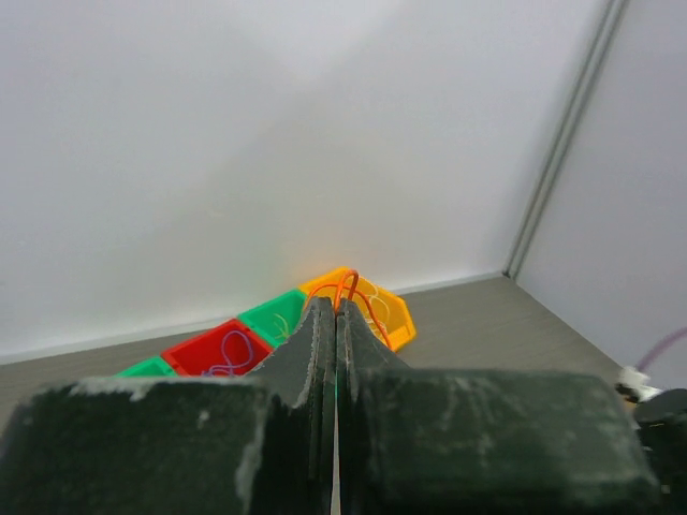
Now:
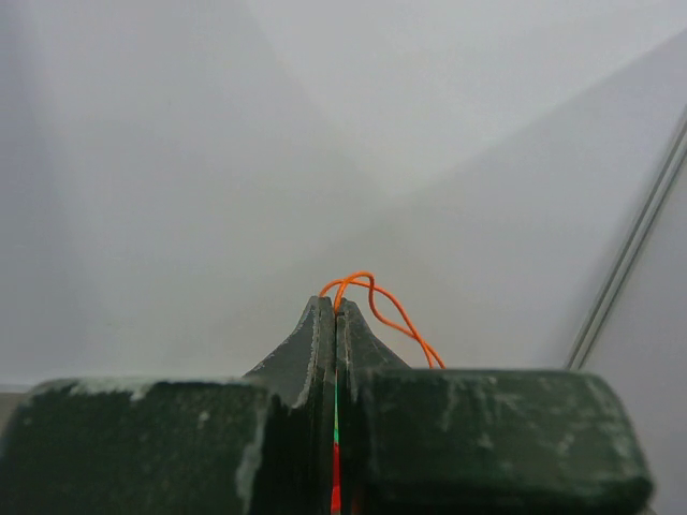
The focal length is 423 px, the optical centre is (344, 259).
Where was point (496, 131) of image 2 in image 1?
out of view
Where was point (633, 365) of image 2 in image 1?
[574, 244]
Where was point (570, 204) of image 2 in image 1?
[504, 82]
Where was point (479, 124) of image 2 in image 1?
out of view
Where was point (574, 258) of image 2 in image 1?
[512, 142]
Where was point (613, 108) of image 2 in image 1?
out of view
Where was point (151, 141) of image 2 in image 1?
out of view
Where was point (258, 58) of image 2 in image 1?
out of view
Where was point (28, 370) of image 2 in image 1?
out of view
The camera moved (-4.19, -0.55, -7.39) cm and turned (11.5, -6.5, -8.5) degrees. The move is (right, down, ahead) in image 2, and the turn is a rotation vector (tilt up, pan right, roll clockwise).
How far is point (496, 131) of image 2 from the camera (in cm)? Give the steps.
Same point in image 1: out of view, so can't triangulate
Estimated depth: about 72.4 cm
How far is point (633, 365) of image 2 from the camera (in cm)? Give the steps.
Same point in image 1: (574, 244)
Lens distortion: small
Without the rotation = (574, 244) rotated by (-11.5, 6.5, 8.5) degrees = (640, 373)
Disparity in y = 373 - 365 = 8 px, too small to triangulate
Estimated depth: about 85.6 cm
